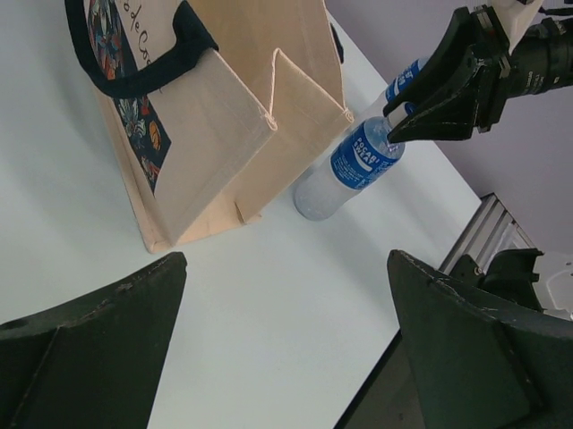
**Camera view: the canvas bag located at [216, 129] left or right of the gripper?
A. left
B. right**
A. left

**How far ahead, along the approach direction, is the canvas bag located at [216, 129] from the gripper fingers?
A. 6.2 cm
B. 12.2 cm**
B. 12.2 cm

